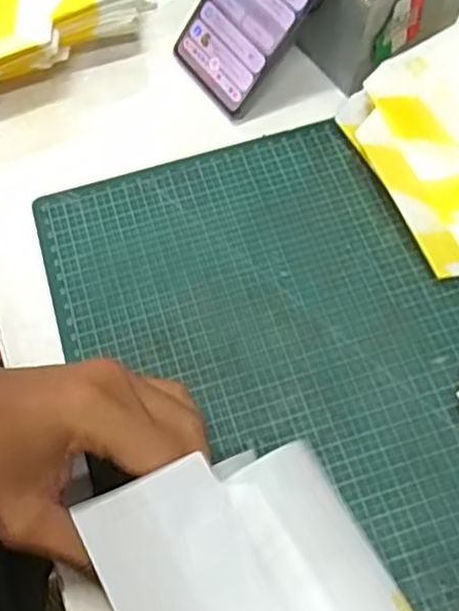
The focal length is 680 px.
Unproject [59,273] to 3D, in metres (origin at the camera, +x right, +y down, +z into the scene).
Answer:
(-0.102, -0.020, 0.404)

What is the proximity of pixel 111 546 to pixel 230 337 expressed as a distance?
0.165 metres

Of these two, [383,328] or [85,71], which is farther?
[85,71]

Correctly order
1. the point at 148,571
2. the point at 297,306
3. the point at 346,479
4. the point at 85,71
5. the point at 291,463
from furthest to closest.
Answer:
the point at 85,71
the point at 297,306
the point at 346,479
the point at 291,463
the point at 148,571

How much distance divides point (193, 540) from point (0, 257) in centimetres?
23.1

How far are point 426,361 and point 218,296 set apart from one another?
0.398 feet

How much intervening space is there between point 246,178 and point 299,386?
0.138 metres

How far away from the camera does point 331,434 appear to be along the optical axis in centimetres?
37.0

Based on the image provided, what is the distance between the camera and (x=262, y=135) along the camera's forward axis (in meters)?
0.444

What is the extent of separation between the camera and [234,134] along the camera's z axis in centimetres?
44.5

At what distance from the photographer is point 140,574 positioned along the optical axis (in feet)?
0.804

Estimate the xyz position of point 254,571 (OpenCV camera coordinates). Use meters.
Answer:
(0.009, 0.098, 0.261)

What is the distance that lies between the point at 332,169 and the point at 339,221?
3.7cm

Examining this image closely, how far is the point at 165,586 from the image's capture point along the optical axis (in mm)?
247

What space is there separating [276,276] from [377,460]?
116 millimetres

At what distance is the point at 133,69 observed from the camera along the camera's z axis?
18.58 inches

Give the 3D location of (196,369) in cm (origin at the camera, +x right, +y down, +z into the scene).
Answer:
(-1.9, 3.5, 38.2)

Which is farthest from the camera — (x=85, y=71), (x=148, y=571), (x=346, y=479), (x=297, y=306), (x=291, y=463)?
(x=85, y=71)

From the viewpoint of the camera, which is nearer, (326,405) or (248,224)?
(326,405)

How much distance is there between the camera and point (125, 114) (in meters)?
0.457

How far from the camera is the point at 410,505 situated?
0.357 meters

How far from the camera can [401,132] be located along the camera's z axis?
0.400 m

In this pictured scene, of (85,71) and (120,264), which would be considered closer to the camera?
(120,264)
